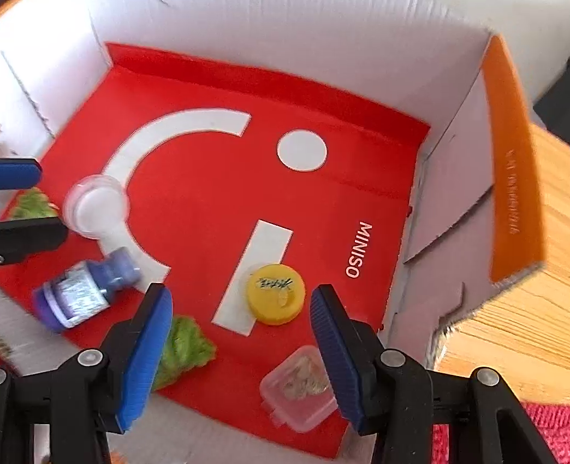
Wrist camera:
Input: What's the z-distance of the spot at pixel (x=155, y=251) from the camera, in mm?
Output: 213
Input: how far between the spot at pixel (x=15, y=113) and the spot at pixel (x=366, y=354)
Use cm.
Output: 30.0
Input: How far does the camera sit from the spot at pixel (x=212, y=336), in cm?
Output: 19.3
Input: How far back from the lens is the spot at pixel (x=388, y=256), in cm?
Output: 22.5
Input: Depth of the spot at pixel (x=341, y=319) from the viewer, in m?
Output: 0.096
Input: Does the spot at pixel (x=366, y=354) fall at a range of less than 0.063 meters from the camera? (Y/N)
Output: N.
